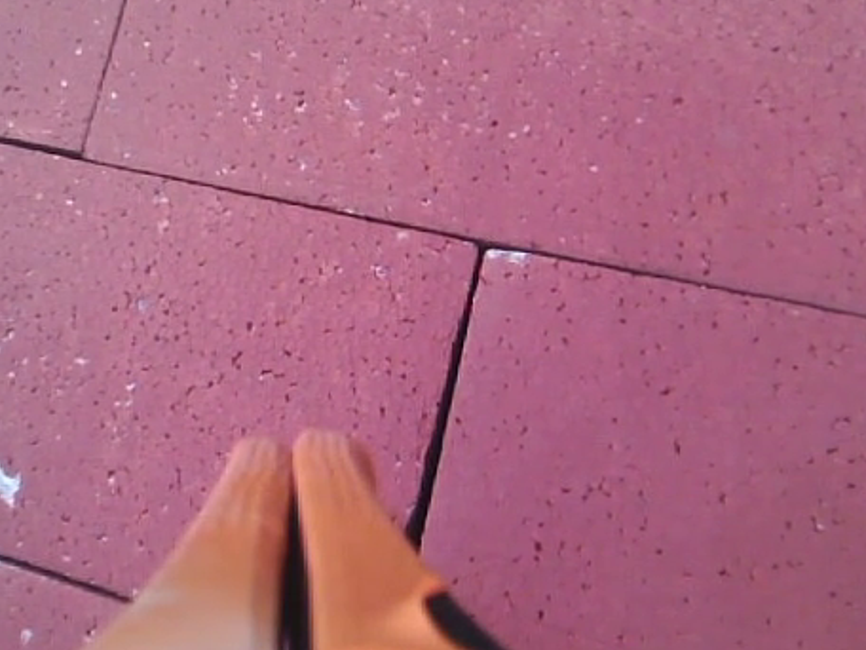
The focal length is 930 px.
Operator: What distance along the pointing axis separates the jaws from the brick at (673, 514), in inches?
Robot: 3.7 inches along the approach axis.
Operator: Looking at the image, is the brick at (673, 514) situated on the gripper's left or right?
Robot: The answer is right.
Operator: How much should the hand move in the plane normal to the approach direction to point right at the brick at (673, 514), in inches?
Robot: Move the gripper 3.7 inches to the right and 2.8 inches down.
